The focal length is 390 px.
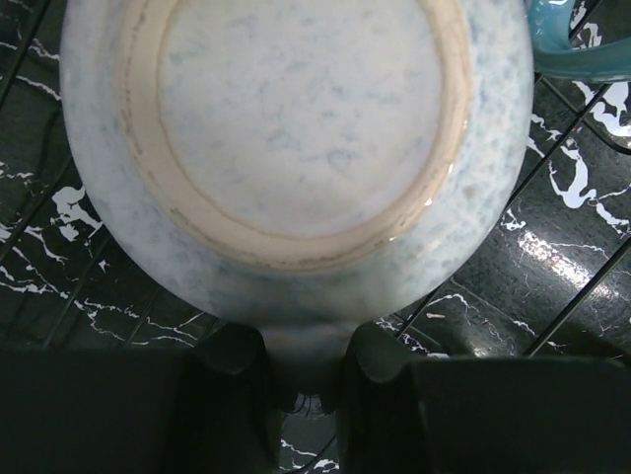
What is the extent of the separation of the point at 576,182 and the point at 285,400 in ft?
0.635

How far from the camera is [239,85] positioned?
62mm

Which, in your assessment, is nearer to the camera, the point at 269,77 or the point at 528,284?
the point at 269,77

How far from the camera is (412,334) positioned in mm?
219

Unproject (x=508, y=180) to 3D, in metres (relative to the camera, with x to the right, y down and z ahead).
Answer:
(0.038, -0.012, 0.077)

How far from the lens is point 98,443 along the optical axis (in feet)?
0.100

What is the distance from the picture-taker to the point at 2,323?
182 millimetres

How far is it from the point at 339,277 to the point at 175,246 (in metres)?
0.031

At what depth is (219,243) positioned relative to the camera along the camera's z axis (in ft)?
0.223

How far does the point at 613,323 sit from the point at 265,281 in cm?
26.2

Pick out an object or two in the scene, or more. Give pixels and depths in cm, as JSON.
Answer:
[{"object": "speckled mug", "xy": [306, 128], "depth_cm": 6.4}]

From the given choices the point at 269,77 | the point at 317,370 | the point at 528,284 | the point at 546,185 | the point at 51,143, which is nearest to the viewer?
the point at 269,77

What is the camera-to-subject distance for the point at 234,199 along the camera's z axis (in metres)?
0.067

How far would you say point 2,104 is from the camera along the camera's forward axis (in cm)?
15.1

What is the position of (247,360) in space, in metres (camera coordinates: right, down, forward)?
(-0.012, 0.021, 0.067)

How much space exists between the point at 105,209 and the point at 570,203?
220 millimetres

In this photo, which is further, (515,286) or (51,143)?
(515,286)

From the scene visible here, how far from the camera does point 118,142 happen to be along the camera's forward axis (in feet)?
0.214
